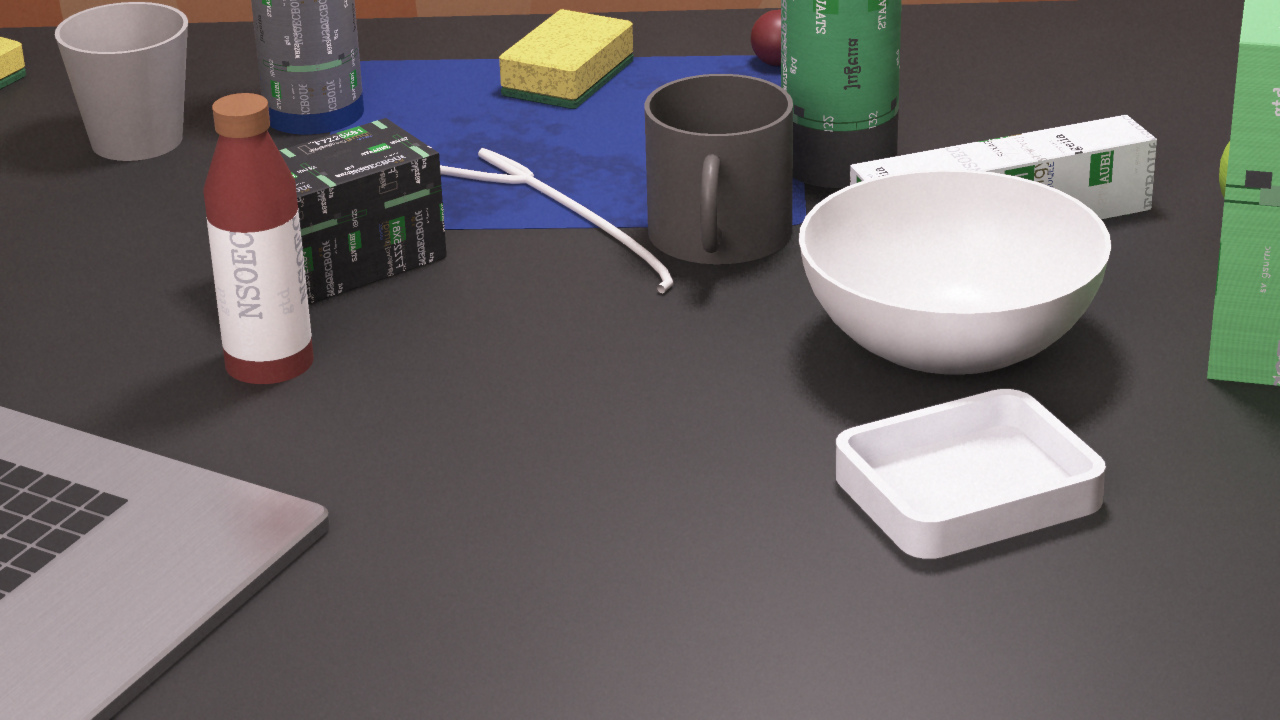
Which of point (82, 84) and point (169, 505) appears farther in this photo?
point (82, 84)

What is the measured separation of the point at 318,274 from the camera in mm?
1548

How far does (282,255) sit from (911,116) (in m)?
0.509

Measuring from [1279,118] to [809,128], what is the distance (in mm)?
369

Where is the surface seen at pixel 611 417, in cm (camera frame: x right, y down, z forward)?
(-1.6, 3.2, 143.4)

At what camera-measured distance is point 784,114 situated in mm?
1563

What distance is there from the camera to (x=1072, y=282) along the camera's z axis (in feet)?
4.893

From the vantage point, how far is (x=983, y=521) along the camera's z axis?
1309 mm

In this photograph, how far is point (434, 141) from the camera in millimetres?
1744

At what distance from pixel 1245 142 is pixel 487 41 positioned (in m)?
0.681

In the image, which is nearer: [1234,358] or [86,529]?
[86,529]

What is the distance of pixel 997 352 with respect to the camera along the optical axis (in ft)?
4.640

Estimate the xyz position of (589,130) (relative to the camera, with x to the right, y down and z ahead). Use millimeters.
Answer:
(-34, -155, 1753)

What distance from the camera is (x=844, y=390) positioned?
145.2 centimetres

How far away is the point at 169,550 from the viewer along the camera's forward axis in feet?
4.302

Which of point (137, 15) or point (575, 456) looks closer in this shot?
point (575, 456)

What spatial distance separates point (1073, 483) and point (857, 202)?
272mm

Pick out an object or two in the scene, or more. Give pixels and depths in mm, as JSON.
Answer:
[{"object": "tray", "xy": [969, 473], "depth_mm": 1369}]
